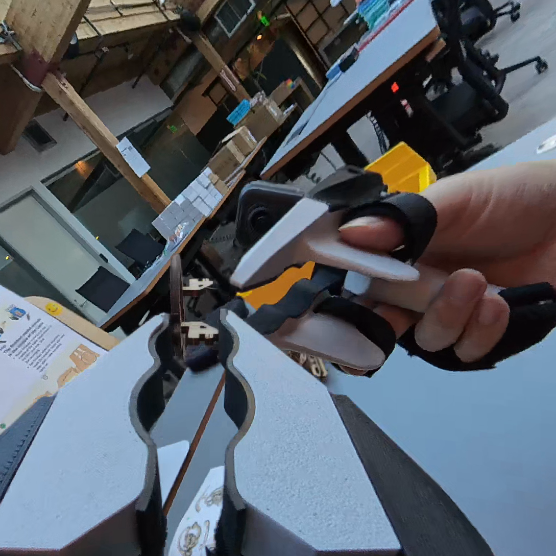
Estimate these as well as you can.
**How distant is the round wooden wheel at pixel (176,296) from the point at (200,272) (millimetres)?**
3536

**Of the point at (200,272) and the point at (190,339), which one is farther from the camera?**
point at (200,272)

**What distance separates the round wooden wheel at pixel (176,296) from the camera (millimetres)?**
141

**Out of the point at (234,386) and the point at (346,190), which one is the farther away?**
point at (346,190)

